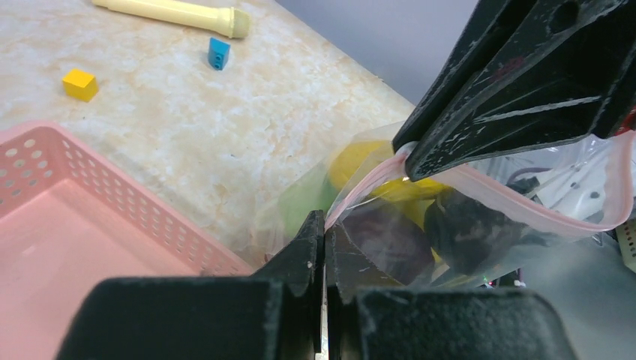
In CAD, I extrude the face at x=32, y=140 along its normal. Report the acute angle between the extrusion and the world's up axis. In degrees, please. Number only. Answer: 82
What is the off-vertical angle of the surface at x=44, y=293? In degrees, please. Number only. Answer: 89
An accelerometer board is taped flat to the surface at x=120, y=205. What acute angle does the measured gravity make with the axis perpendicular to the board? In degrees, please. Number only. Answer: 85
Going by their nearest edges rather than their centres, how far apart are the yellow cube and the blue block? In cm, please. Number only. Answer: 16.3
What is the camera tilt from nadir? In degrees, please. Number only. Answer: 39
